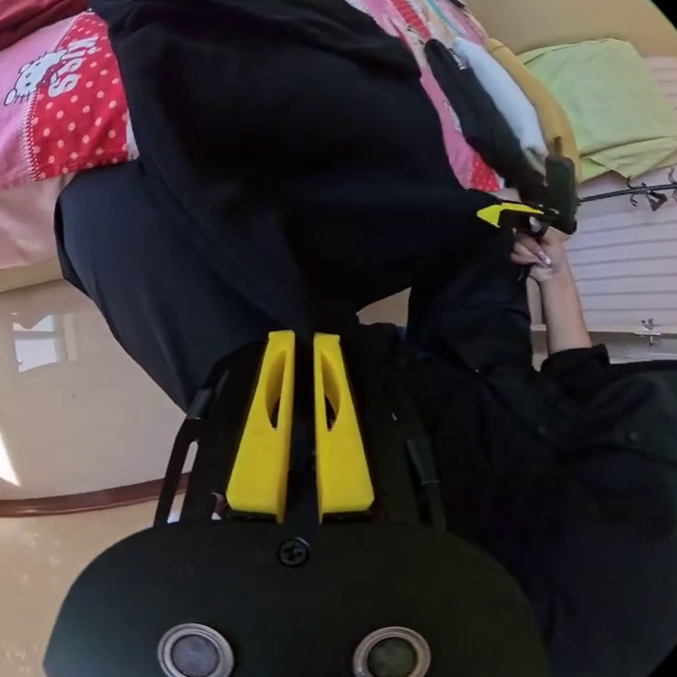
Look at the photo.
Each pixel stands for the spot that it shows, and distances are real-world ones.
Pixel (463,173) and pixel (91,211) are 58.1 centimeters apart.
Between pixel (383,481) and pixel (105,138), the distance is 34.9 centimeters.
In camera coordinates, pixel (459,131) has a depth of 42.9 centimeters.
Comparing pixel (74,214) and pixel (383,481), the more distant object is pixel (74,214).
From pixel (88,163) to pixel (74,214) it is 6.0 centimeters.
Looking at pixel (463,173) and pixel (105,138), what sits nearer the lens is pixel (105,138).
